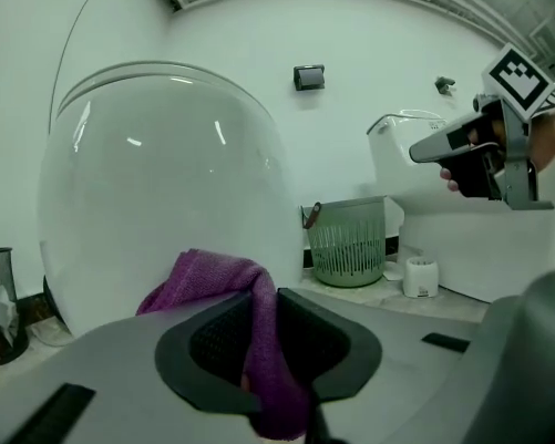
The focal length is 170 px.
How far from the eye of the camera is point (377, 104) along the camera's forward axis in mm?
817

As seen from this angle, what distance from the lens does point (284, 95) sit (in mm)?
844

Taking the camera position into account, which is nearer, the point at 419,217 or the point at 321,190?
the point at 419,217

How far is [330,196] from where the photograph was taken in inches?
34.12

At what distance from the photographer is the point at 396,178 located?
0.539 metres

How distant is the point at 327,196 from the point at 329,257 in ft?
1.279

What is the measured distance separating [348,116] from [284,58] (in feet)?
1.972

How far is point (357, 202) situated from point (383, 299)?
12.51 inches

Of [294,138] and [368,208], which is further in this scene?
[294,138]

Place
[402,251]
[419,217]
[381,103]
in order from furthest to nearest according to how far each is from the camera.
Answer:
[381,103] > [402,251] > [419,217]

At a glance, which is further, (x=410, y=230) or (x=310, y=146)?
(x=310, y=146)

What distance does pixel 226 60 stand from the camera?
32.99 inches

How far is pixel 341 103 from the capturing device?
83.1 cm

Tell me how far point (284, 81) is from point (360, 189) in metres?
0.804

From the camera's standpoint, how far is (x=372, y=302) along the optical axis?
17.75 inches

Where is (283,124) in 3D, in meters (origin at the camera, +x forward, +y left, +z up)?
(0.858, -0.039, 0.552)

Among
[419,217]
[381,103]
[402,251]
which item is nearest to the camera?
[419,217]

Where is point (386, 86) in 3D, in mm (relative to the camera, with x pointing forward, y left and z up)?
(802, -736, 864)

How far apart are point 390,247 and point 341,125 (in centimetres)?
74.3

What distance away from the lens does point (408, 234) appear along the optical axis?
1.992ft

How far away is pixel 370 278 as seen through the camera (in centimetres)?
56.2

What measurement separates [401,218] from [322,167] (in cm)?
53.0

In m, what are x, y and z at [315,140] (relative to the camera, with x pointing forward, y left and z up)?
(0.855, -0.214, 0.450)
